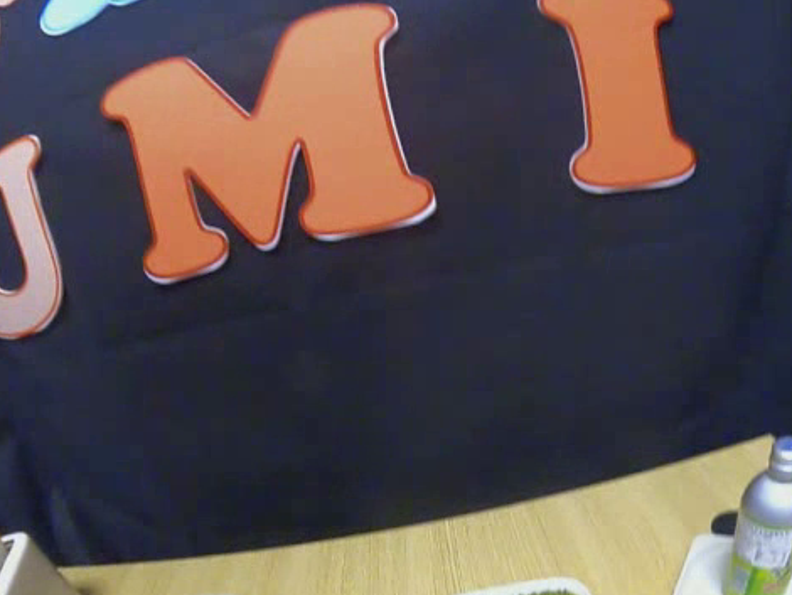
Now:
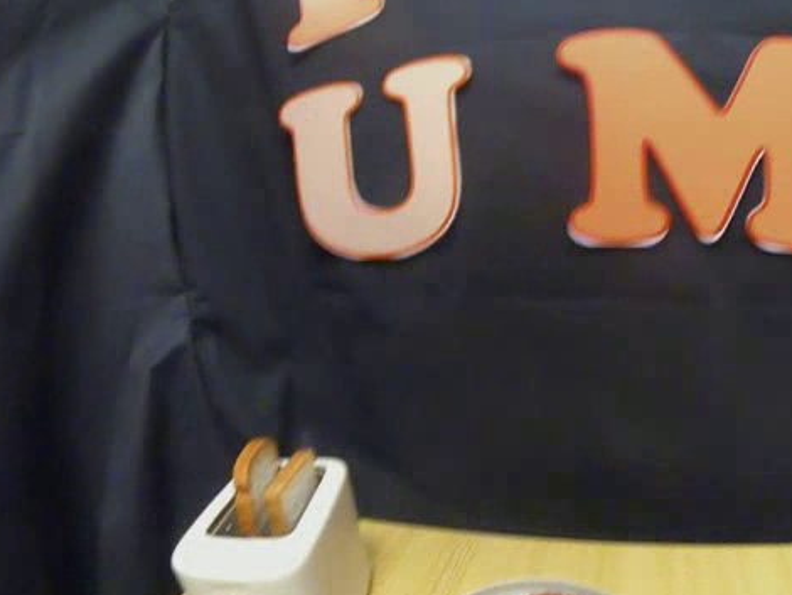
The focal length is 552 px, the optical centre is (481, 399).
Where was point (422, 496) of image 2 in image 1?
[154, 531]
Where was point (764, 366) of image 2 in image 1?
[361, 355]
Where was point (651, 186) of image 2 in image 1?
[202, 211]
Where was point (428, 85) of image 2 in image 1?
[13, 168]
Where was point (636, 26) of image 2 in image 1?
[171, 53]
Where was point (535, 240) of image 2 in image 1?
[136, 285]
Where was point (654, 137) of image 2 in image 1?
[192, 162]
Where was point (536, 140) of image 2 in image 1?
[101, 194]
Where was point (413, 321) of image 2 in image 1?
[66, 382]
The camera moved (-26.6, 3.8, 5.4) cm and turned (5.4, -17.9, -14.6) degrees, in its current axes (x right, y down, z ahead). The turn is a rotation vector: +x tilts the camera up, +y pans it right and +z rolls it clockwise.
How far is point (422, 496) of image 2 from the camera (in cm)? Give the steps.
Match in image 1: (154, 531)
Lens distortion: too large to triangulate
Depth by eye ≈ 85.8 cm
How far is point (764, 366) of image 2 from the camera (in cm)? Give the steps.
Match in image 1: (361, 355)
Lens distortion: too large to triangulate
Depth by eye ≈ 60.1 cm
